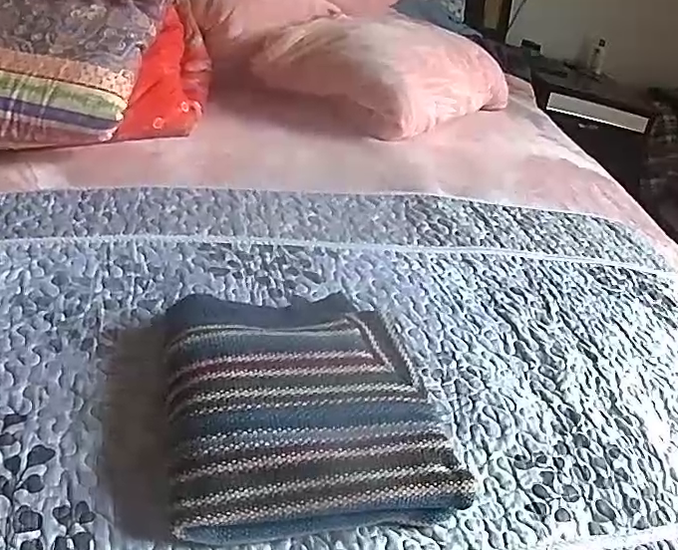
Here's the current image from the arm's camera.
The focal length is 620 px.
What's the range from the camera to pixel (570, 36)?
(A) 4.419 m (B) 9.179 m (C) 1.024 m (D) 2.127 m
D
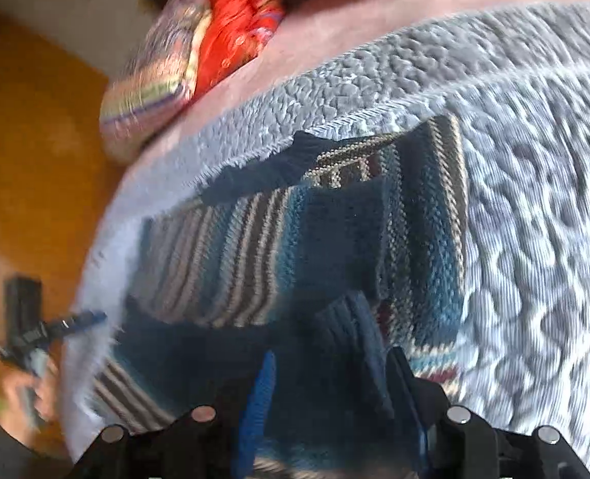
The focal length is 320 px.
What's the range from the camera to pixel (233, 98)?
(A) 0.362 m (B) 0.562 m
B
